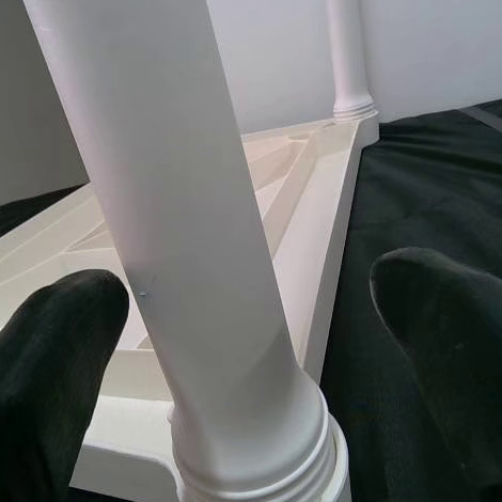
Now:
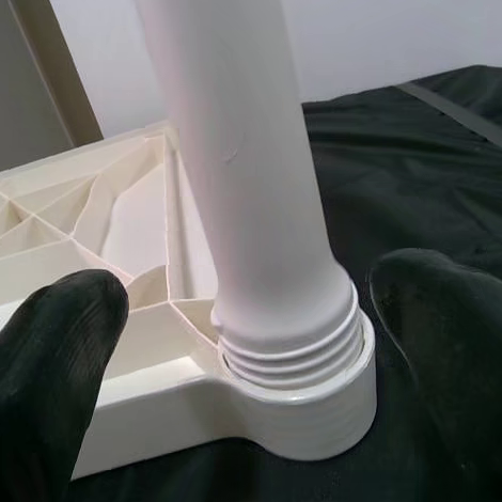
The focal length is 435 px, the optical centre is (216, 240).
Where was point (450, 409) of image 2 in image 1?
on the gripper
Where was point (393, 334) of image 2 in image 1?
on the gripper
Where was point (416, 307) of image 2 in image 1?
on the gripper
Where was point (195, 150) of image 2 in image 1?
moved
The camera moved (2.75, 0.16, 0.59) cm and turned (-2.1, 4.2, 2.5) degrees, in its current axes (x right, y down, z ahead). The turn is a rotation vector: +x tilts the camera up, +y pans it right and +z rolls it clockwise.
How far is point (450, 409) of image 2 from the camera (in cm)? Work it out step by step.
In image 1: it moves with the camera, so can't triangulate
Depth ≈ 7.3 cm
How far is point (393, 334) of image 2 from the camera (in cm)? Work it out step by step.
In image 1: it moves with the camera, so can't triangulate
Depth ≈ 9.6 cm
